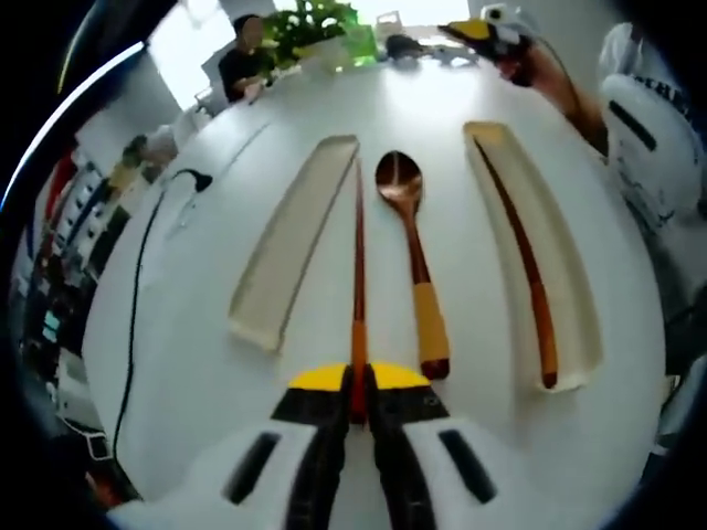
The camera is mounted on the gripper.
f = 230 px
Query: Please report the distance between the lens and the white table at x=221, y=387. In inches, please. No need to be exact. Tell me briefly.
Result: The distance between the lens and the white table at x=221, y=387 is 5 in.
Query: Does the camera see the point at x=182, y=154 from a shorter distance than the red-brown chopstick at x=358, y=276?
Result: no
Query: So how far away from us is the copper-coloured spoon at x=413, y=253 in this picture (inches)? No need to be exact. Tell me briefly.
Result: The z-distance from the camera to the copper-coloured spoon at x=413, y=253 is 6 in.
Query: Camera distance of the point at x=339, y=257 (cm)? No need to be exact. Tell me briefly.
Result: Measured from the camera, the point at x=339, y=257 is 17 cm away.
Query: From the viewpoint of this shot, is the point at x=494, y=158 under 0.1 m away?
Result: no
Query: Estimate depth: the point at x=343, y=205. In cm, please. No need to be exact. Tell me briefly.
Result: The z-distance from the camera to the point at x=343, y=205 is 20 cm.
